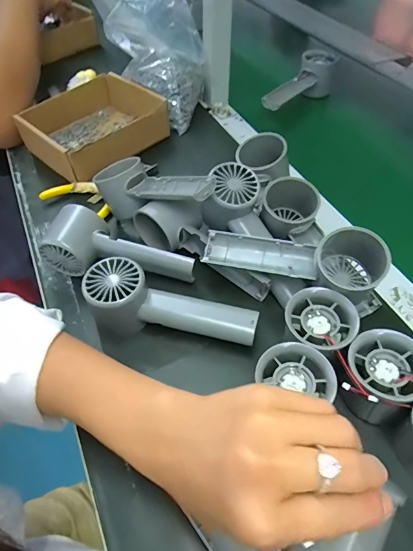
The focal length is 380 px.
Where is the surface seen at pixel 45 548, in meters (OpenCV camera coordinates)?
(-0.153, 0.259, 0.359)

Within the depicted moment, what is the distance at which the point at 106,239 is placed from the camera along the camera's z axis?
1.235ft

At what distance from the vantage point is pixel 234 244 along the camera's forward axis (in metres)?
0.355

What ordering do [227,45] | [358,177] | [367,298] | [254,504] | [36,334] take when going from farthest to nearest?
1. [358,177]
2. [227,45]
3. [367,298]
4. [36,334]
5. [254,504]

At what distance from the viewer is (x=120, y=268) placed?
0.338 meters

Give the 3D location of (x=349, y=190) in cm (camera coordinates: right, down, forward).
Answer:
(29.4, -17.6, 77.7)

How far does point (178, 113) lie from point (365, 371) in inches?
17.14

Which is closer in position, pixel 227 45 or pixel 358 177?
pixel 227 45

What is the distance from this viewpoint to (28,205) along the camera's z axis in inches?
18.48

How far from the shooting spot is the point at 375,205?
2.608 feet

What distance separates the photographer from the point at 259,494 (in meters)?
0.149

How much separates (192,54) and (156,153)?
0.166 meters

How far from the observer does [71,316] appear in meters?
0.360

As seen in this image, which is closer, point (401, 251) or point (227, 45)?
point (227, 45)

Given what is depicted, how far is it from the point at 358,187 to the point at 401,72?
0.209m

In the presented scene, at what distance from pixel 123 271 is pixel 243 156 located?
0.202 m

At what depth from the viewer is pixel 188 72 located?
0.535 meters

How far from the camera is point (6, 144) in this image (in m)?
0.533

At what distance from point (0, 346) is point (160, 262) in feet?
0.515

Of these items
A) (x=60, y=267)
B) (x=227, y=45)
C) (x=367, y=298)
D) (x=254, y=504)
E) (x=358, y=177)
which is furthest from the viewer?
(x=358, y=177)

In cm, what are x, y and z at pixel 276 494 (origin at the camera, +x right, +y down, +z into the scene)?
(2.8, 8.7, 15.0)

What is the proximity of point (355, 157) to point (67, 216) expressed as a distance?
0.584 metres
